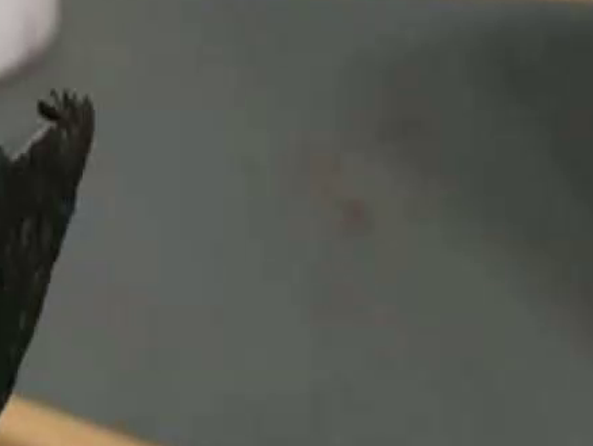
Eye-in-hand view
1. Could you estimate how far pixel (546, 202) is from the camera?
0.308 metres.
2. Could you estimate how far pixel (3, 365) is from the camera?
0.096 metres.
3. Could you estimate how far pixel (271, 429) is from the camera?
0.229 metres.
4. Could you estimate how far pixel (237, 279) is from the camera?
0.283 metres.
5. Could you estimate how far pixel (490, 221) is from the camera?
0.301 metres.
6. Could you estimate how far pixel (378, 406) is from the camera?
0.232 metres.
